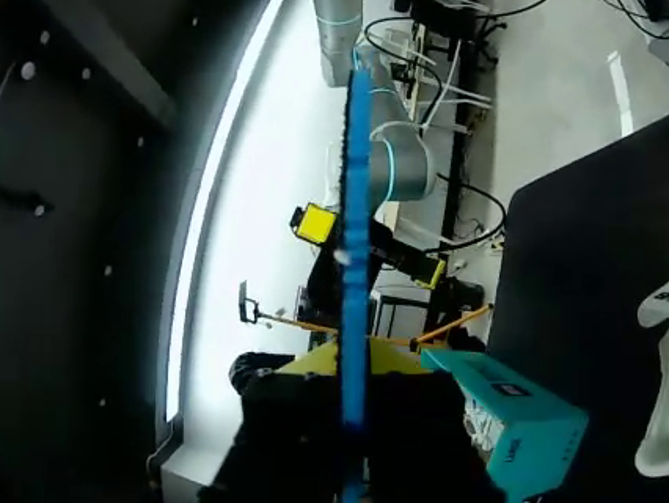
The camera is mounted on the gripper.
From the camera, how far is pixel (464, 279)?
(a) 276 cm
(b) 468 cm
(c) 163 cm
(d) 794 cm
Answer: (a)
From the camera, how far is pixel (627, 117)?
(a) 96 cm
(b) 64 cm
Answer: (a)
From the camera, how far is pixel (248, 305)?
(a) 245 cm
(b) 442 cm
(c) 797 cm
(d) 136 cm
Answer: (a)
